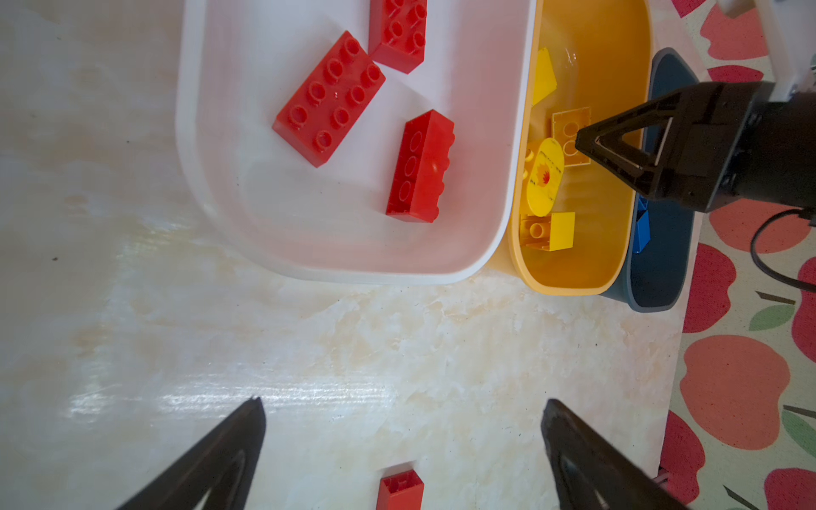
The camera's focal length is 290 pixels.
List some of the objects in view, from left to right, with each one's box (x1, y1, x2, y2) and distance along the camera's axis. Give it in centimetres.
white plastic bin: [176, 0, 536, 284], 15.1 cm
red toy brick: [273, 31, 385, 167], 15.6 cm
red toy brick: [368, 0, 427, 74], 17.3 cm
red toy brick: [386, 110, 455, 223], 17.8 cm
yellow plastic bin: [488, 0, 652, 295], 27.7 cm
yellow toy brick: [519, 212, 575, 251], 25.4 cm
yellow toy brick: [533, 48, 557, 105], 23.0 cm
dark blue plastic bin: [602, 48, 698, 313], 36.5 cm
blue toy brick: [632, 210, 651, 254], 34.7 cm

